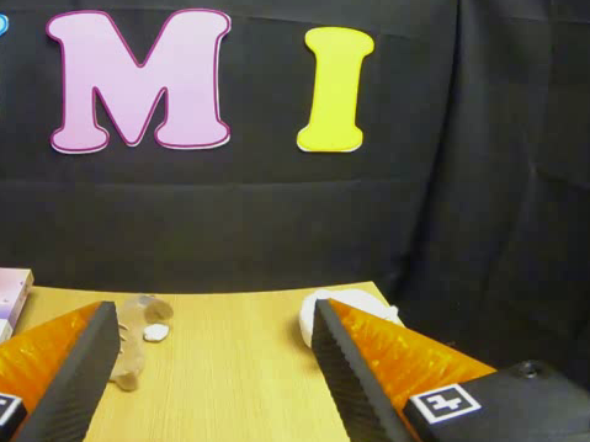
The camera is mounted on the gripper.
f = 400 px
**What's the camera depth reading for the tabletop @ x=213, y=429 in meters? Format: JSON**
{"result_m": 0.496}

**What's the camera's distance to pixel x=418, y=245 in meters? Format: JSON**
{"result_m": 1.167}

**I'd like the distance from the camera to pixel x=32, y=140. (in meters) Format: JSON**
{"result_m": 0.665}

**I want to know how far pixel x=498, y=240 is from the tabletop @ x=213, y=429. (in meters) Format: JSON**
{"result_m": 0.830}

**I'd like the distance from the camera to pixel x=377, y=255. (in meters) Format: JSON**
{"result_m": 1.118}

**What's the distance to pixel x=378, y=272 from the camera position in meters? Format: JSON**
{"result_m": 1.154}

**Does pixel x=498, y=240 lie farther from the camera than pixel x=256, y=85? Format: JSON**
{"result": true}

